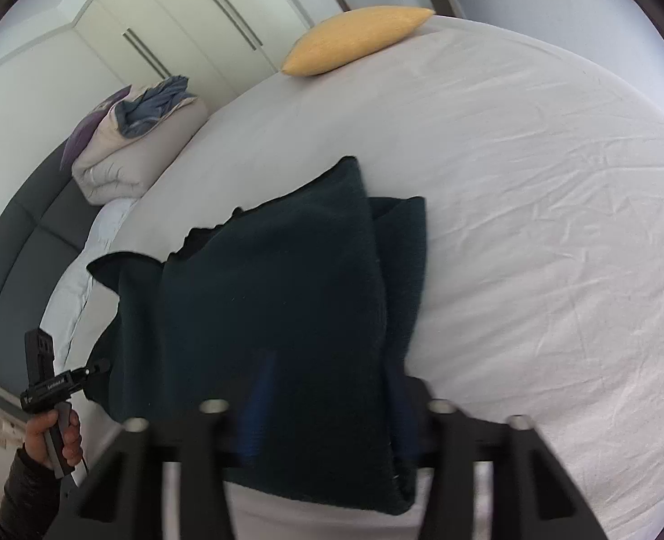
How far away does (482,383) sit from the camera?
0.361 feet

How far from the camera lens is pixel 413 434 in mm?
65

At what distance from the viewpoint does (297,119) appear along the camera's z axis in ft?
1.453

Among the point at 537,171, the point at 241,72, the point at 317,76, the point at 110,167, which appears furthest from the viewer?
the point at 241,72

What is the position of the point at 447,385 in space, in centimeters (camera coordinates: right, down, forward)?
(5.7, 5.6, 11.8)

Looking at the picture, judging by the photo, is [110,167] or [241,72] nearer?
[110,167]

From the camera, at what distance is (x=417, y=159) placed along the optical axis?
0.222 metres

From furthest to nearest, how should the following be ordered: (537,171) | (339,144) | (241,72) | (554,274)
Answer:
1. (241,72)
2. (339,144)
3. (537,171)
4. (554,274)

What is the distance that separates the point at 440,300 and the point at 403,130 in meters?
0.200

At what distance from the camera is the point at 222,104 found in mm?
1868

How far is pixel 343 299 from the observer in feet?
0.509

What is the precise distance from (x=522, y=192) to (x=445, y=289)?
0.301 feet

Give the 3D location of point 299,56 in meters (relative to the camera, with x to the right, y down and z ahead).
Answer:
(-0.074, -0.512, 0.514)

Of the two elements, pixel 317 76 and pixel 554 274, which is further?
pixel 317 76

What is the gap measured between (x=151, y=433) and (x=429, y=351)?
0.129 metres

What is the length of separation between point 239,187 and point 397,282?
315mm

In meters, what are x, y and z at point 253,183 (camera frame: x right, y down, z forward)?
(-0.110, -0.122, 0.365)

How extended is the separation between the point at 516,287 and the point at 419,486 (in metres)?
0.113

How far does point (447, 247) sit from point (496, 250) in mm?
31

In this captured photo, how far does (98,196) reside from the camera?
3.259 feet

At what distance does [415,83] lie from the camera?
1.045 feet

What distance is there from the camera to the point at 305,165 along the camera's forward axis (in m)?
0.315
